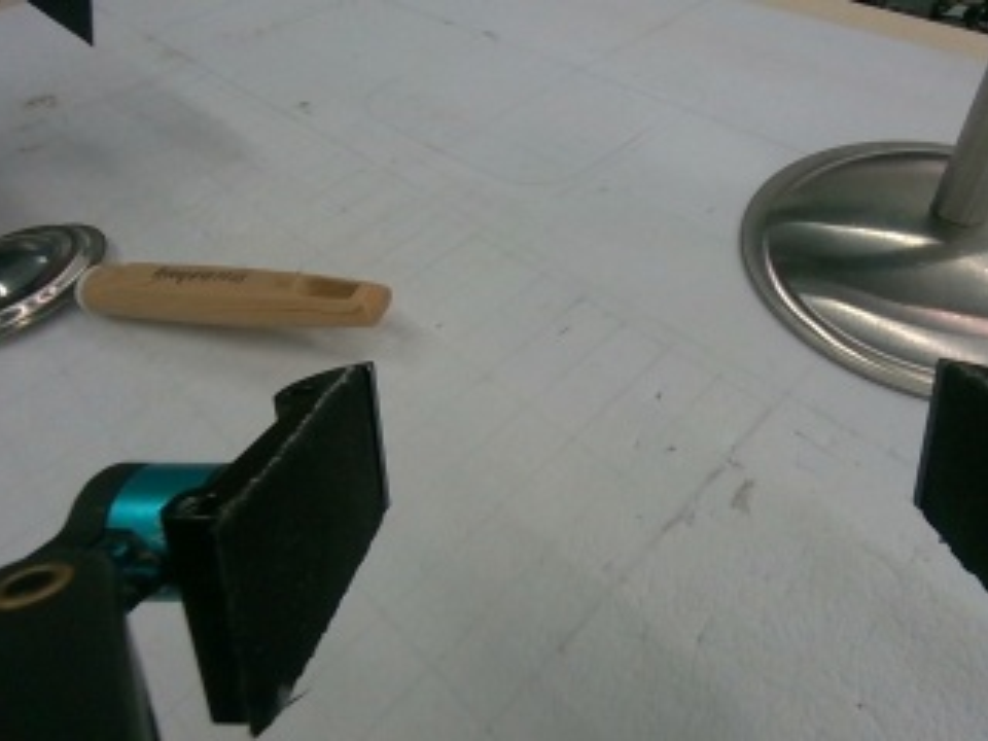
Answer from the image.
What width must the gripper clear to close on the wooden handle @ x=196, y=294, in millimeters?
about 19 mm
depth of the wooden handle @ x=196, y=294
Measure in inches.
about 8.8 in
